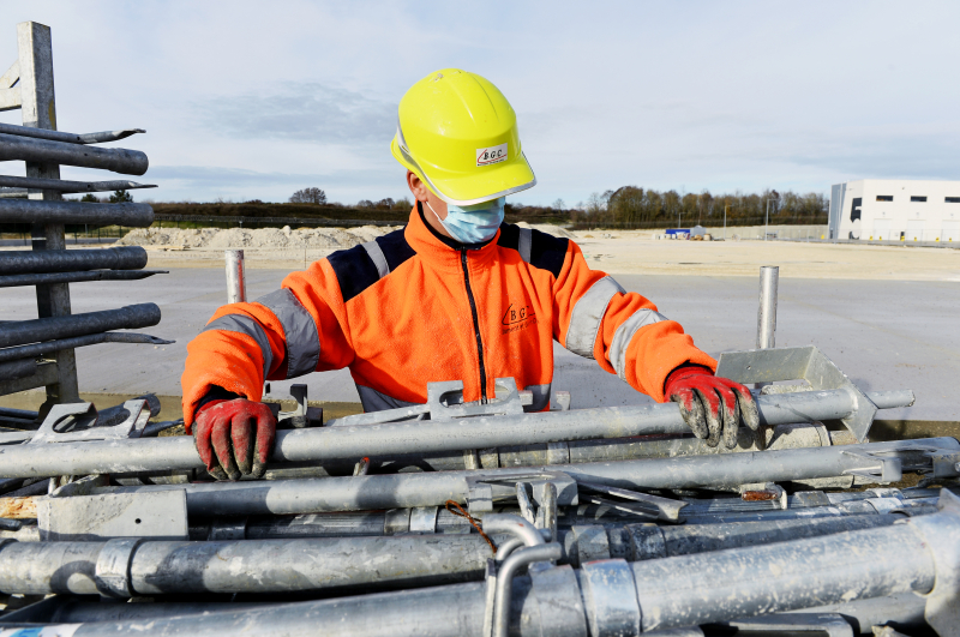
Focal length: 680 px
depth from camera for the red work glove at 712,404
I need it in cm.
86.6 cm
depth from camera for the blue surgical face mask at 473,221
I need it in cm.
118.3 cm
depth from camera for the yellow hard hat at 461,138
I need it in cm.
114.4 cm
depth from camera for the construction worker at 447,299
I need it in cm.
122.7 cm
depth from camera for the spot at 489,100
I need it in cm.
117.1 cm
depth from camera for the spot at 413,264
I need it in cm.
124.1 cm
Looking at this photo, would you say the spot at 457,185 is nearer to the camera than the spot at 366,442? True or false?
false
